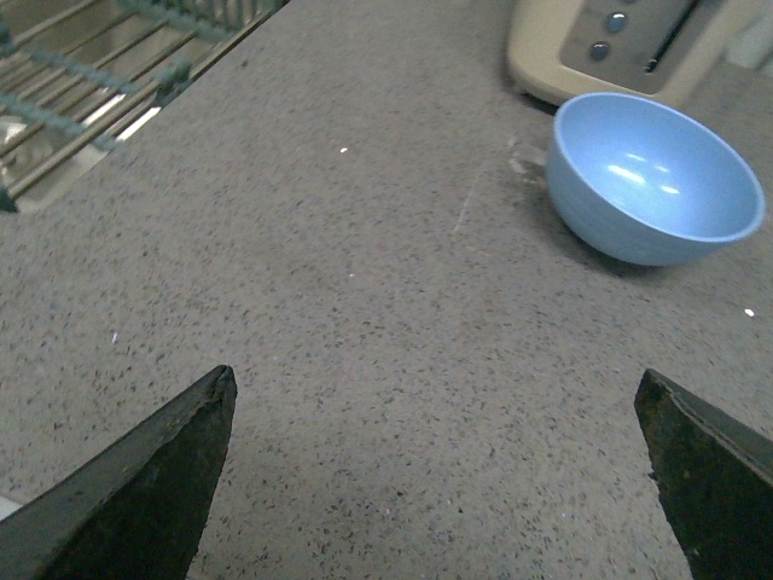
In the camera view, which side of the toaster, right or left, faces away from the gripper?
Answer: right
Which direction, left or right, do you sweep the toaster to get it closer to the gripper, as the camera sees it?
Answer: left
